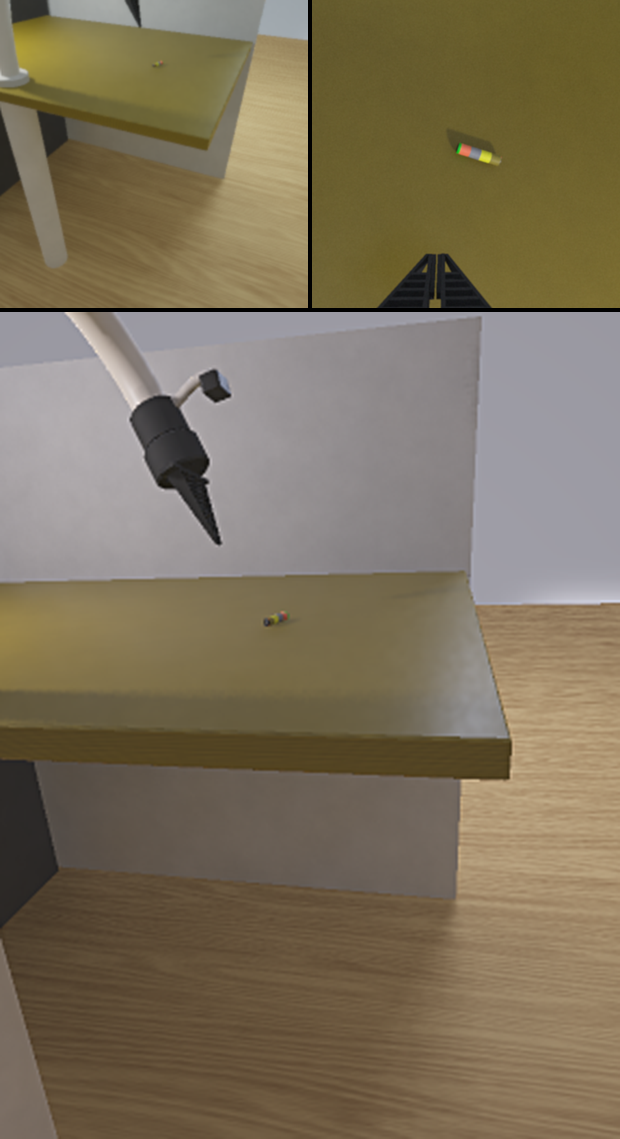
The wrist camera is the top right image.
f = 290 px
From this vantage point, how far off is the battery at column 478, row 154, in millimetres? 286mm.
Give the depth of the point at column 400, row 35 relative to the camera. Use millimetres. 314mm.
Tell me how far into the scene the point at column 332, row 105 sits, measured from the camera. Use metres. 0.273m.
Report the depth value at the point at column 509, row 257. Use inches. 10.8in.
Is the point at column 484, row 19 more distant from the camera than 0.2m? Yes.
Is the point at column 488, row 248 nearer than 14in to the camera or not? Yes.
